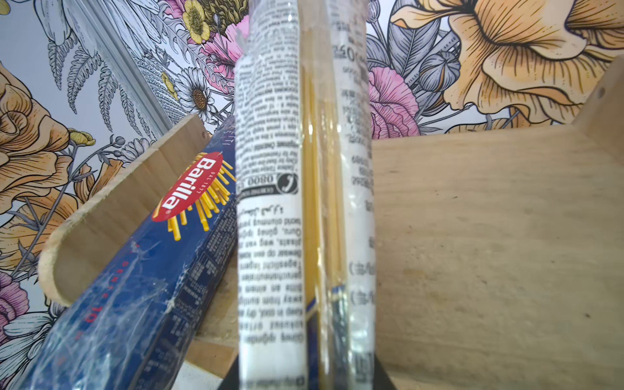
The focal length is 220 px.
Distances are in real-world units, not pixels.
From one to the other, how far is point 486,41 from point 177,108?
2.122ft

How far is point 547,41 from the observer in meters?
0.255

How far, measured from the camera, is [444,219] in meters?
0.155

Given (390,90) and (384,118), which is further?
(384,118)

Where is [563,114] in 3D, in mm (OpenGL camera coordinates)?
(340, 114, -289)

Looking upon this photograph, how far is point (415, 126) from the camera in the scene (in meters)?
0.374

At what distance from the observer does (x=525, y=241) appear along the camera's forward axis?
13.4 centimetres

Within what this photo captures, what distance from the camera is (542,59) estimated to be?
0.870 feet

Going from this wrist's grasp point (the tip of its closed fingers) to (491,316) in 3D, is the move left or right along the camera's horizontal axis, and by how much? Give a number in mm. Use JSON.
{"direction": "right", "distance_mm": 97}

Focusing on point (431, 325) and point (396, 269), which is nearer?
point (431, 325)

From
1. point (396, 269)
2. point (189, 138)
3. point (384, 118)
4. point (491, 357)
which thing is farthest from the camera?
point (384, 118)

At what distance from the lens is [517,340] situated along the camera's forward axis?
104 millimetres

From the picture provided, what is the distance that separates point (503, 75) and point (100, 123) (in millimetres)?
775

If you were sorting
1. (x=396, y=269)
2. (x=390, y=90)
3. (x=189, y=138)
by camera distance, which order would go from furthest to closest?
1. (x=390, y=90)
2. (x=189, y=138)
3. (x=396, y=269)

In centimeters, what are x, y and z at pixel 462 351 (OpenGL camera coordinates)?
(7.6, -6.5, -10.5)

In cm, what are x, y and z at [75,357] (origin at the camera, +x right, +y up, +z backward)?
(-10.2, -6.2, -9.6)

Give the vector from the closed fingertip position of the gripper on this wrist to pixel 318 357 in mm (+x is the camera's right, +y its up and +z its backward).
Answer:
(4, 14, 37)

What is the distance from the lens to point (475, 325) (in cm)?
11.1

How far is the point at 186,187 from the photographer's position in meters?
0.167

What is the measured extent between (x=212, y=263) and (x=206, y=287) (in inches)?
0.54

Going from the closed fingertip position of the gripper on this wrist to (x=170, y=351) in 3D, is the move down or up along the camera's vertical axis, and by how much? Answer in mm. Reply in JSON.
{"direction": "down", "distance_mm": 19}

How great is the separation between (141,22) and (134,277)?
0.571 meters

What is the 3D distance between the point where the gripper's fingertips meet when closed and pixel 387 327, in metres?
0.052

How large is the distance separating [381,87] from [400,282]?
0.324 meters

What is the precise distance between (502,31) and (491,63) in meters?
0.032

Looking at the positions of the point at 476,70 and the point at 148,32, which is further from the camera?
the point at 148,32

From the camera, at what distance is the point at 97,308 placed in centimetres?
11.0
